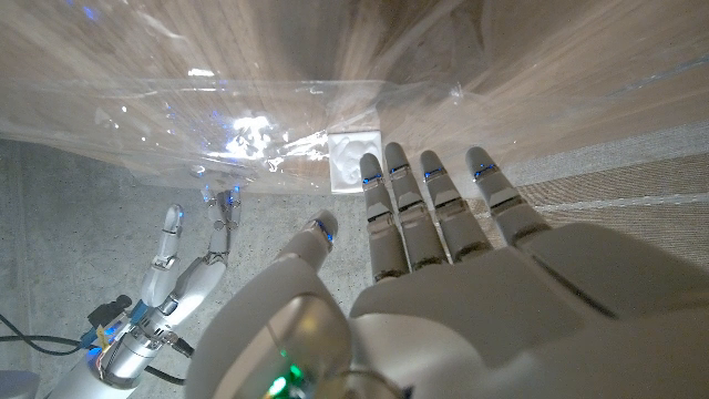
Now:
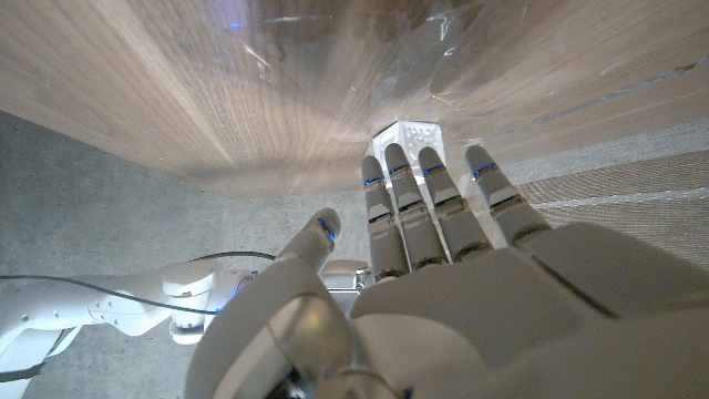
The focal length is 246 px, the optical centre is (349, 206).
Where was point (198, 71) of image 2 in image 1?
[129, 74]
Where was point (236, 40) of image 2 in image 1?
[150, 37]
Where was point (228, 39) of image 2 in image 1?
[141, 36]
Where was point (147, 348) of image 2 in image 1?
hidden
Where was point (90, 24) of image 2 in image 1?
out of view
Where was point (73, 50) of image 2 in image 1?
out of view
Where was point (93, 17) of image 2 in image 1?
out of view
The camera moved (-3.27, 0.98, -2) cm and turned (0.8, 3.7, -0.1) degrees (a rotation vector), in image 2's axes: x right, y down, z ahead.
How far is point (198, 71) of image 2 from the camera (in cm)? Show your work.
Same point in image 1: (129, 74)
Lens distortion: small, but non-square pixels can throw off triangulation
Depth by eye ≈ 13.3 cm
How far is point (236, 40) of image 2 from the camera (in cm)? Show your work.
Same point in image 1: (150, 37)
Lens distortion: small, but non-square pixels can throw off triangulation
Depth by eye ≈ 11.3 cm
